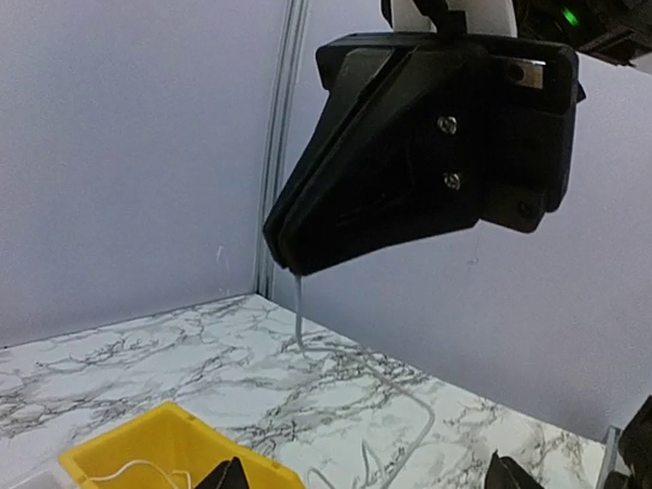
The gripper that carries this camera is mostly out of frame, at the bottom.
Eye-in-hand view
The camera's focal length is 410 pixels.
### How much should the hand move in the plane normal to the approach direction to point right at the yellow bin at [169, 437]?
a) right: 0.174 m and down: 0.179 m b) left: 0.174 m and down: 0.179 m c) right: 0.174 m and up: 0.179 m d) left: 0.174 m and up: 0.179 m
b

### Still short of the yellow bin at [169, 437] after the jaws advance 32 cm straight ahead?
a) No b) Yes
a

